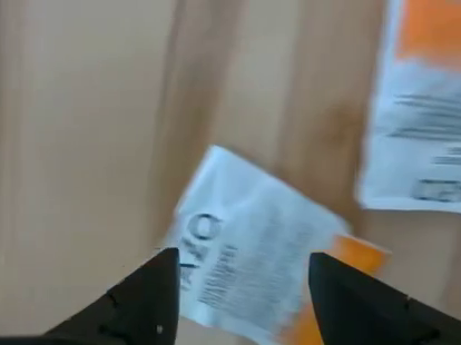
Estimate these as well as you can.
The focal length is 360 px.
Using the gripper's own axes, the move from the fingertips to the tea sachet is 0.7 centimetres to the right, 1.8 centimetres down and 3.0 centimetres forward.
